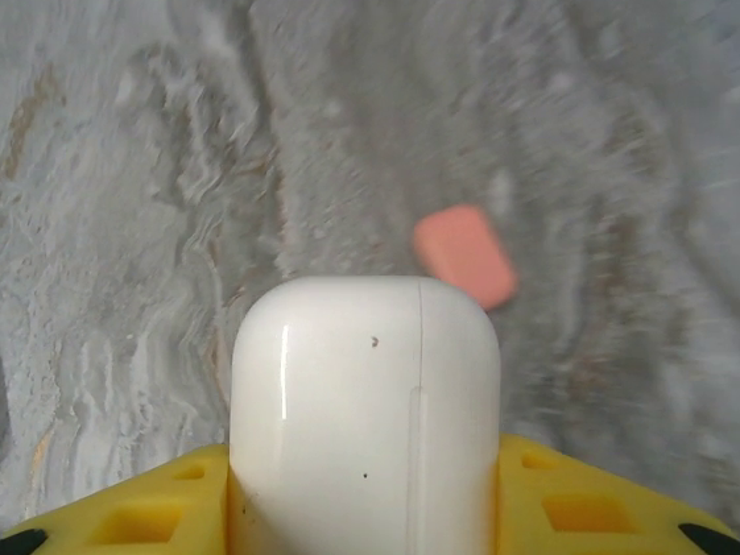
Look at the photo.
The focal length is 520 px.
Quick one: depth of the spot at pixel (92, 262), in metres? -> Roughly 0.24 metres.
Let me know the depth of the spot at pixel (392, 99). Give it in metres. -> It's roughly 0.32 metres from the lens.
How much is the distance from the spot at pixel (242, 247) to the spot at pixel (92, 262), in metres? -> I get 0.07 metres.
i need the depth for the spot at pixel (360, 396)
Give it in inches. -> Estimated at 3 inches.
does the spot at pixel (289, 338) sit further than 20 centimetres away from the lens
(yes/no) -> No.
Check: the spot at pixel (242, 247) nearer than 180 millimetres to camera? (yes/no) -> No.
